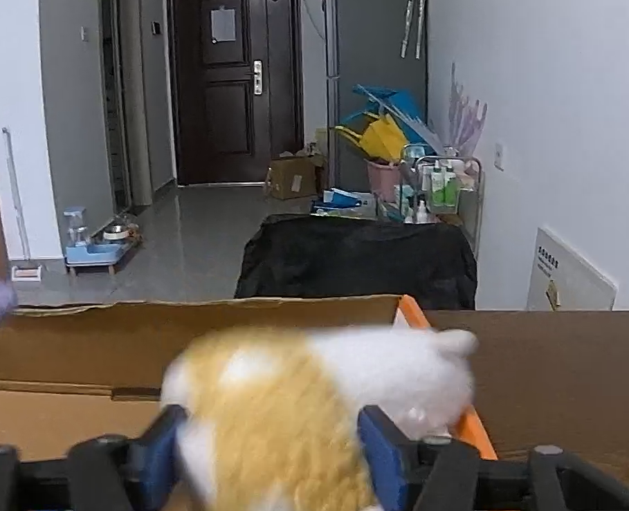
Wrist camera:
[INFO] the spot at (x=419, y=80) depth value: 268cm
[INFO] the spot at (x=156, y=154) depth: 406cm
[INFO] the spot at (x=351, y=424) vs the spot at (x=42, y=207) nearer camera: the spot at (x=351, y=424)
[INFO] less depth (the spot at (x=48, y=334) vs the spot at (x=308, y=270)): the spot at (x=48, y=334)
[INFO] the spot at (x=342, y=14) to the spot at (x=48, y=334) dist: 266cm
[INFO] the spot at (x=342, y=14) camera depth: 257cm
